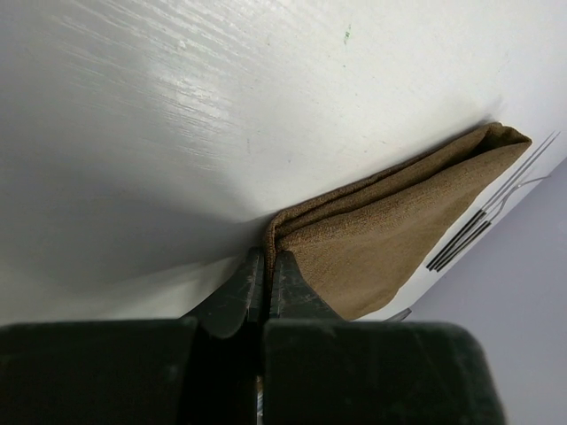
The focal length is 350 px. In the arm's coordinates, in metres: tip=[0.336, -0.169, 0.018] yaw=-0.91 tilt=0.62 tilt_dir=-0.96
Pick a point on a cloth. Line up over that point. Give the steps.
Cloth: pixel (359, 238)
Spot straight below the gripper: (261, 241)
Error right in the picture: about 0.048 m
Error up in the picture: about -0.021 m
Picture right, in the arm's axes = (cos(yaw), sin(yaw)) = (cos(-0.91), sin(-0.91)) = (0.614, -0.790)
Picture up, in the arm's axes = (-sin(yaw), cos(yaw)) = (0.790, 0.614)
Move = error right * picture right + error up * picture up = 0.048 * (0.614, -0.790) + (-0.021) * (0.790, 0.614) = (0.013, -0.051) m
Target = tip + move = (0.336, -0.169) + (0.013, -0.051) = (0.349, -0.220) m
Length of the move = sqrt(0.013^2 + (-0.051)^2) = 0.053 m
Lined up to begin with (within 0.02 m)? 0.053 >= 0.02, so no
